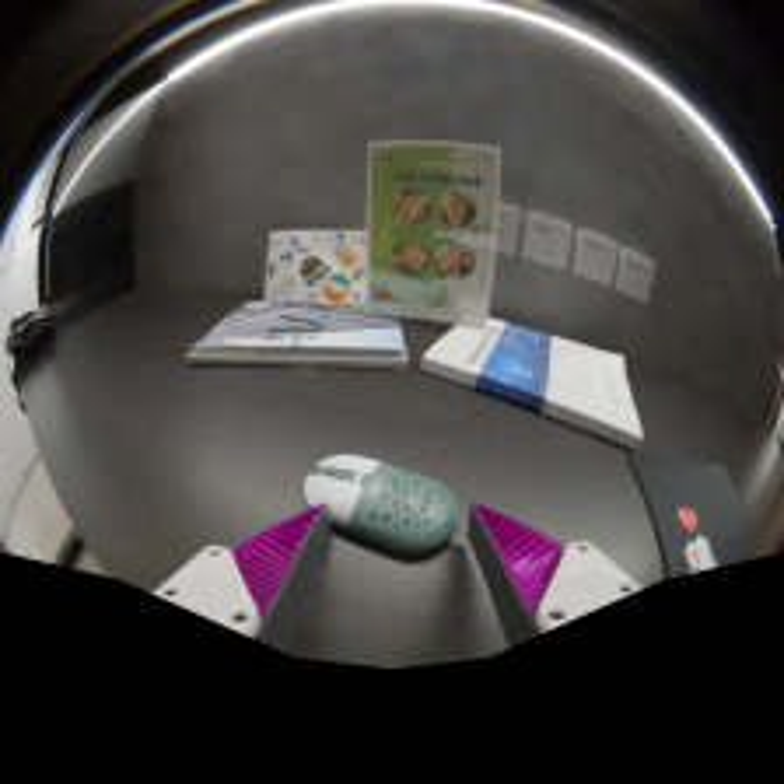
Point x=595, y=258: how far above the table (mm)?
193

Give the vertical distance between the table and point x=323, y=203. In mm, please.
206

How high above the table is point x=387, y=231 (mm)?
159

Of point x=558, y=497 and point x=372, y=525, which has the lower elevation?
point x=558, y=497

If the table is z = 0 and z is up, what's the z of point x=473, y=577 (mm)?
0

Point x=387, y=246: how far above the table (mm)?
132

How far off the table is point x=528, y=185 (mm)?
292

